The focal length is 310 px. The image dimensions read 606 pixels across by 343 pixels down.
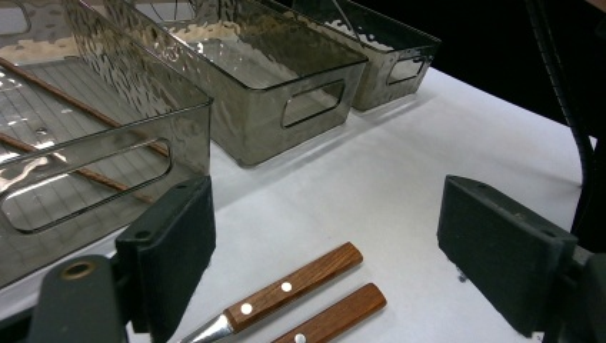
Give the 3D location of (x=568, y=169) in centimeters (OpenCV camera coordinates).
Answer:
(32.8, -0.2, 37.7)

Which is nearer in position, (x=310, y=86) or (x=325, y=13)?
(x=310, y=86)

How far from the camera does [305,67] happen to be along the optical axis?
37.4 cm

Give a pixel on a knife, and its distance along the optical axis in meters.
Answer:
(336, 313), 0.178 meters

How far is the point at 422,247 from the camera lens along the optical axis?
238 mm

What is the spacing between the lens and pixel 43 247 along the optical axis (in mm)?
164

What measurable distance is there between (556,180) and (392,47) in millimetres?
278

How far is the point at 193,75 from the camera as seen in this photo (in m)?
0.26

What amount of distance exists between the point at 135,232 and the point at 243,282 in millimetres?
137

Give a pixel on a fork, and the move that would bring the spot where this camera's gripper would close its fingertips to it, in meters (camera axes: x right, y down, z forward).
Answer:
(293,283), offset (-0.015, 0.061, 0.073)

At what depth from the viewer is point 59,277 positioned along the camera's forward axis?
0.06 m

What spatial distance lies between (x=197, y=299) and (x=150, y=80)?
0.17 m

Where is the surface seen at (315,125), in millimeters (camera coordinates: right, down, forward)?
(14, -45, 304)

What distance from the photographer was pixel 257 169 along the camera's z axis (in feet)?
0.89

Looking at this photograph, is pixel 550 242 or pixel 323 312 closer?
pixel 550 242

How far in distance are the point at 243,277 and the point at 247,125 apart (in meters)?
0.11

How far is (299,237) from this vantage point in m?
0.22

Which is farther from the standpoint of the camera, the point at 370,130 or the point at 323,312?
the point at 370,130

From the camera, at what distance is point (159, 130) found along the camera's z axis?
177 millimetres
